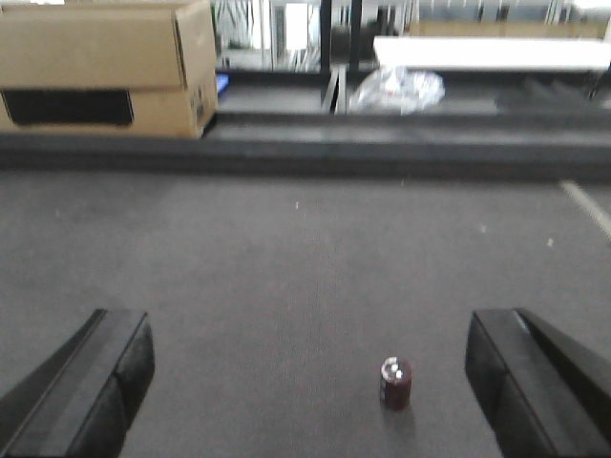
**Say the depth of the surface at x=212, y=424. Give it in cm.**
The surface at x=212, y=424 sits about 46.0 cm away.

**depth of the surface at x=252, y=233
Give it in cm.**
I'd say 75.3 cm.

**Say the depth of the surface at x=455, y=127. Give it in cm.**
Roughly 115.2 cm.

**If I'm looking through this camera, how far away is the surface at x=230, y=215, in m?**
Maybe 0.800 m.

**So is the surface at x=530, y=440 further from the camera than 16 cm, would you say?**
No

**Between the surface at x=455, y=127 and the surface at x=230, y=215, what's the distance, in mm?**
643 mm or so.

